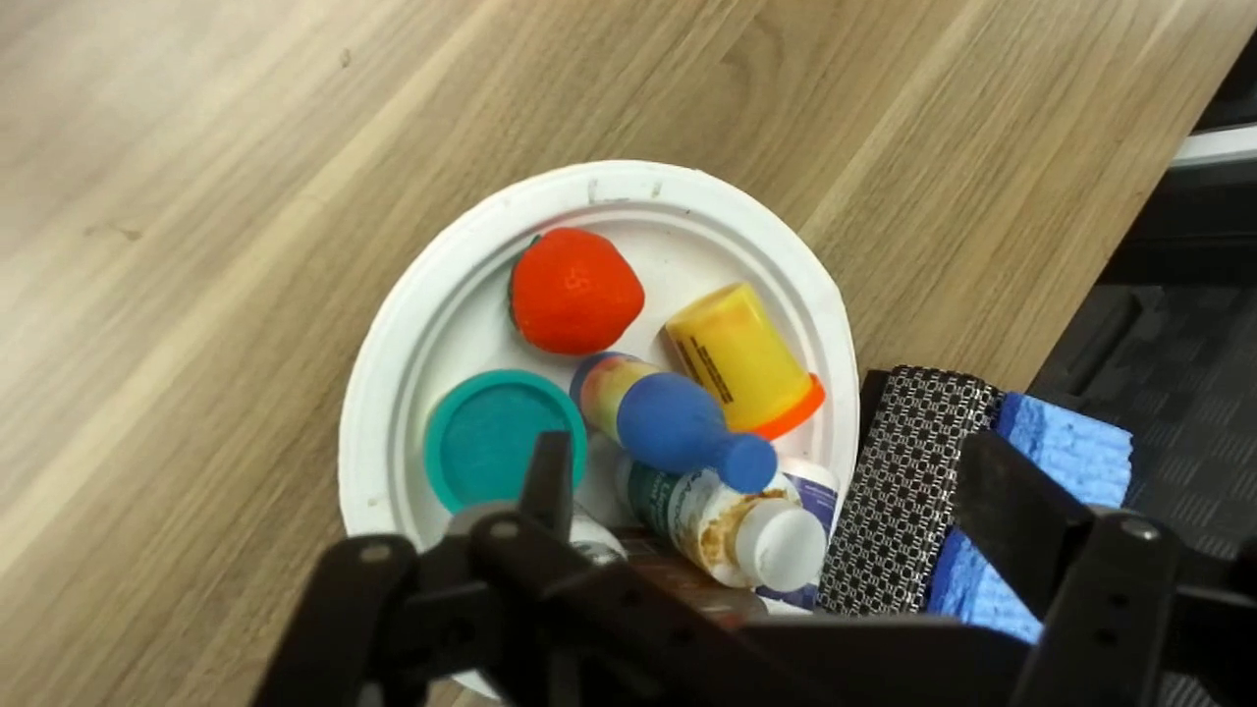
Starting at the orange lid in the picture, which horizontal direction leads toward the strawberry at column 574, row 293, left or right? left
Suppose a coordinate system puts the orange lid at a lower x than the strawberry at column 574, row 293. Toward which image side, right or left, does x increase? left
